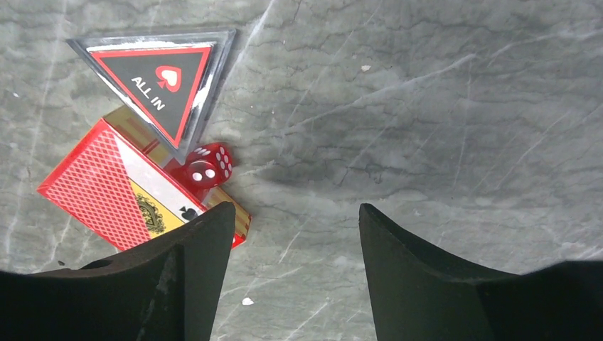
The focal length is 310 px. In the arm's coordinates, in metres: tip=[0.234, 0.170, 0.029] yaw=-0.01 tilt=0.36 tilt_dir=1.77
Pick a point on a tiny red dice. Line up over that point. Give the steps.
Tiny red dice: at (207, 165)
Where the gripper would land: (300, 180)
Error right in the picture ≈ -0.044 m
Error up in the picture ≈ 0.017 m
Picture right, in the arm's axes = (cos(yaw), sin(yaw)) = (cos(-0.01), sin(-0.01)) = (1.000, -0.010)
Picture up, in the arm's axes = (-sin(yaw), cos(yaw)) = (0.010, 1.000)
Move = error right * picture right + error up * picture up = -0.044 * (1.000, -0.010) + 0.017 * (0.010, 1.000) = (-0.044, 0.017) m
New position = tip + move = (0.234, 0.170) + (-0.044, 0.017) = (0.190, 0.187) m
Length of the move = sqrt((-0.044)^2 + 0.017^2) = 0.047 m
Lined up to begin with (within 0.02 m)? 0.047 >= 0.02, so no
